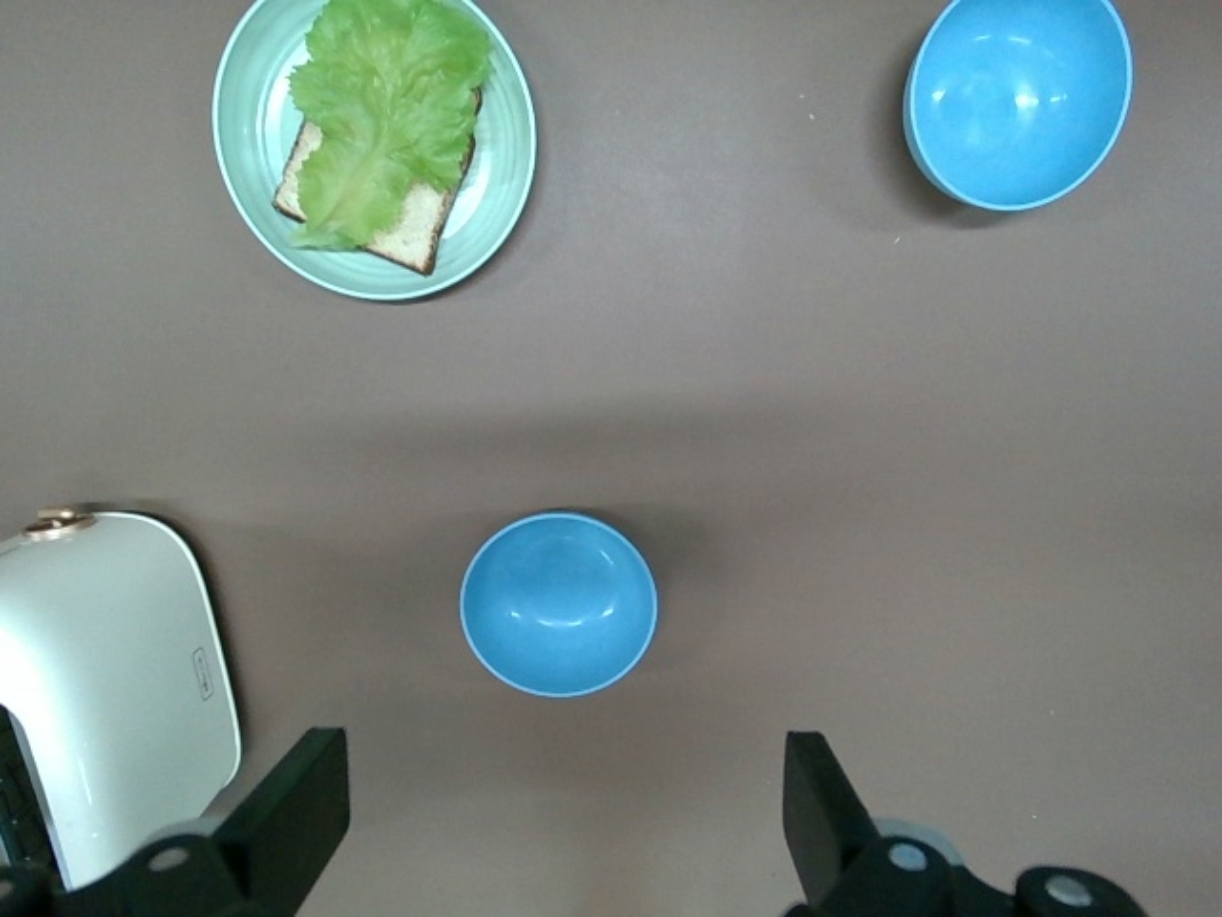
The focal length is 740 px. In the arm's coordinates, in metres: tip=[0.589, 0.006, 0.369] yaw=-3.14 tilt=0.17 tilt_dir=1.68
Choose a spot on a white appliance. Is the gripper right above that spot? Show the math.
White appliance: at (117, 696)
Spot straight below the gripper: (592, 420)
Error right in the image ≈ -0.283 m
Error up in the image ≈ -0.137 m
Image right, in the arm's axes = (cos(yaw), sin(yaw)) = (cos(-3.14), sin(-3.14)) = (-1.000, -0.002)
Image up, in the arm's axes = (-sin(yaw), cos(yaw)) = (0.002, -1.000)
Move = error right * image right + error up * image up = -0.283 * (-1.000, -0.002) + (-0.137) * (0.002, -1.000) = (0.283, 0.138) m
Goal = tip + move = (0.589, 0.006) + (0.283, 0.138) = (0.872, 0.144) m
Distance to move = sqrt(0.283^2 + 0.138^2) = 0.315 m
Lined up (within 0.02 m)? 0.315 >= 0.02, so no
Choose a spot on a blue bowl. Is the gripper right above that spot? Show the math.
Blue bowl: at (558, 610)
Spot straight below the gripper: (592, 420)
Error right in the image ≈ -0.029 m
Error up in the image ≈ -0.144 m
Image right, in the arm's axes = (cos(yaw), sin(yaw)) = (cos(-3.14), sin(-3.14)) = (-1.000, -0.002)
Image up, in the arm's axes = (-sin(yaw), cos(yaw)) = (0.002, -1.000)
Move = error right * image right + error up * image up = -0.029 * (-1.000, -0.002) + (-0.144) * (0.002, -1.000) = (0.029, 0.144) m
Goal = tip + move = (0.589, 0.006) + (0.029, 0.144) = (0.618, 0.150) m
Distance to move = sqrt(0.029^2 + 0.144^2) = 0.147 m
Lined up (within 0.02 m)? 0.147 >= 0.02, so no
